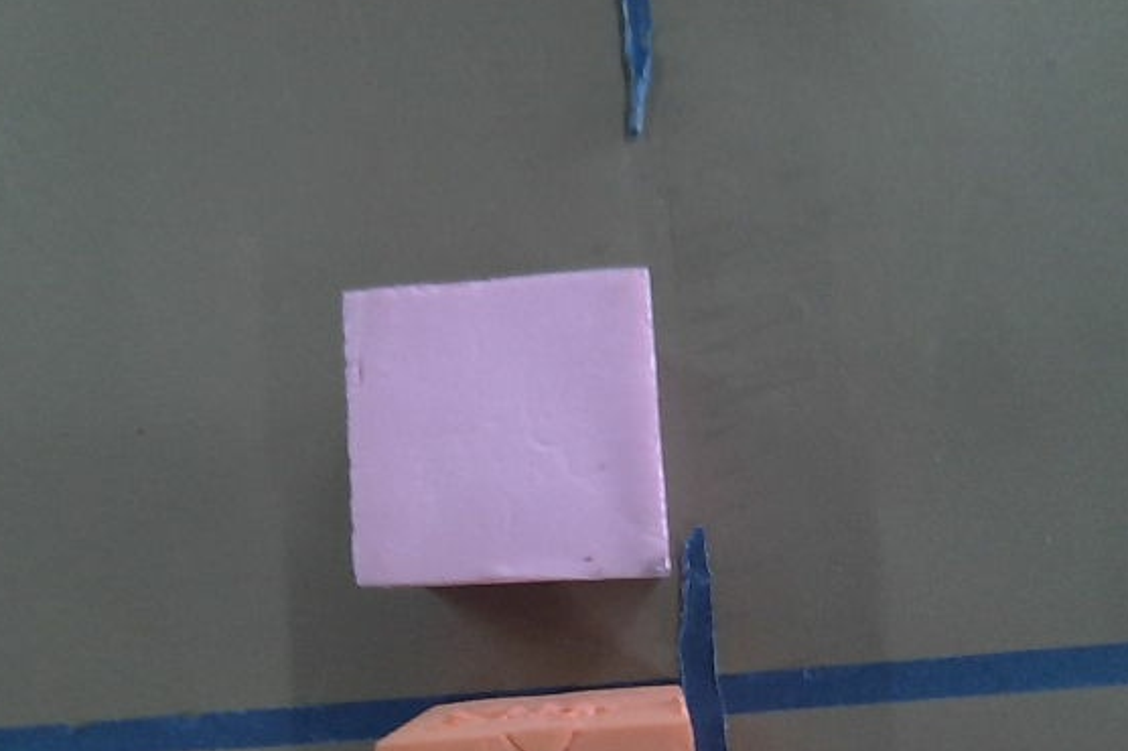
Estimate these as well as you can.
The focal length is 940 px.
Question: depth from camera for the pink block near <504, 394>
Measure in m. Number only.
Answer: 0.182

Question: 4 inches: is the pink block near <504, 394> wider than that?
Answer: No

